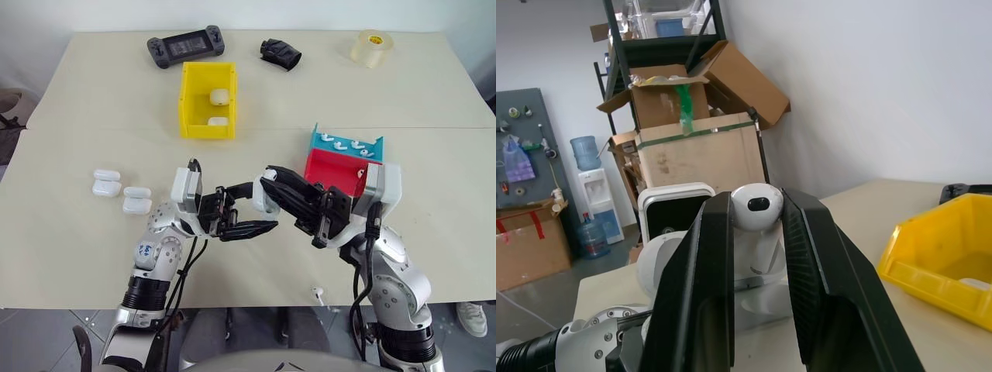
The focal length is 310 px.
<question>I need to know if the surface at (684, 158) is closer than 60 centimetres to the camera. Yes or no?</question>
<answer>no</answer>
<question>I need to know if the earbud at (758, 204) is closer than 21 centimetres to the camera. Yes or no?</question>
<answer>yes</answer>
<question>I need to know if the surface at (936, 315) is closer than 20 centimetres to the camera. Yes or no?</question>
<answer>no</answer>
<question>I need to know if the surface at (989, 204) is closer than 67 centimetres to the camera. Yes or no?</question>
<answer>yes</answer>
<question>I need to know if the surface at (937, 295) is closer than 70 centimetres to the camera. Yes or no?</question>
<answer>yes</answer>
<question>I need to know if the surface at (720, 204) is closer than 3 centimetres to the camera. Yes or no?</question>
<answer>no</answer>
